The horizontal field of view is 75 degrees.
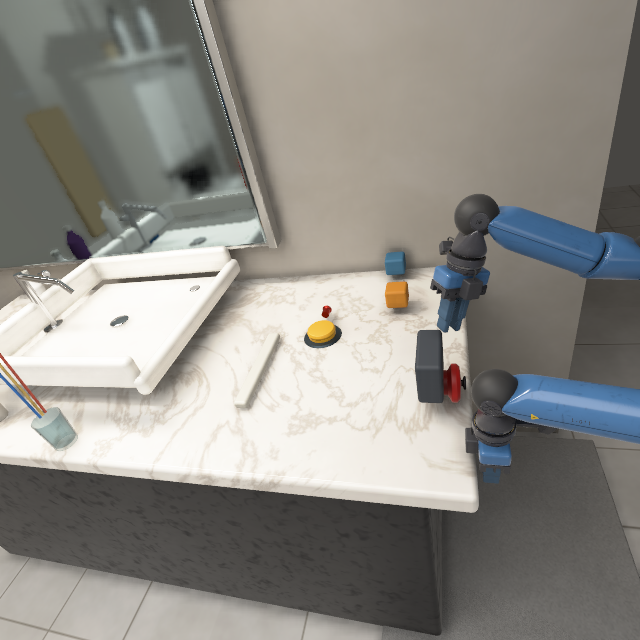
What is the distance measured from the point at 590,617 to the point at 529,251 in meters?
1.104

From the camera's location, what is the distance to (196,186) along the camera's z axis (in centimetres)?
128.4

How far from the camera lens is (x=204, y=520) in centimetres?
107.2

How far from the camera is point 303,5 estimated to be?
0.992 meters

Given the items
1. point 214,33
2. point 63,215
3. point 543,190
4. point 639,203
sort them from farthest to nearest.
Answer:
point 639,203 → point 63,215 → point 543,190 → point 214,33

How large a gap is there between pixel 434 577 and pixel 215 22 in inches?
57.16

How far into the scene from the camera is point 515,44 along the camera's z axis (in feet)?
3.104

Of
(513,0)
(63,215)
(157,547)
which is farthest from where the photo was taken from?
(63,215)

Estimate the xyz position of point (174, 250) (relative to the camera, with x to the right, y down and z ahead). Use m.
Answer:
(-0.509, -0.243, 1.453)

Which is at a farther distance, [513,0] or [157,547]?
[157,547]

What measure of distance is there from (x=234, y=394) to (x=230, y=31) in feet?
3.029

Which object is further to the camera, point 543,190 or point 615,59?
point 543,190

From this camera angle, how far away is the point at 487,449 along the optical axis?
70.1 cm

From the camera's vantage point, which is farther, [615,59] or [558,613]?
[558,613]

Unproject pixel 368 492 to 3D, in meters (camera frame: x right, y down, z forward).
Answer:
(0.089, 0.316, 0.762)

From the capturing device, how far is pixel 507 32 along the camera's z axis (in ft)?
3.073

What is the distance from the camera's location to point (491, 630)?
1171 millimetres

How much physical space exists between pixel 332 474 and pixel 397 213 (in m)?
0.794

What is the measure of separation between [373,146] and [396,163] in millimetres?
80

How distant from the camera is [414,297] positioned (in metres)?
1.216

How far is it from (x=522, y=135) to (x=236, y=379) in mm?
961

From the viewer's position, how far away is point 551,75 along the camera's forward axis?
965 mm

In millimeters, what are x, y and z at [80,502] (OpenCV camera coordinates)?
(-688, 524, 1192)
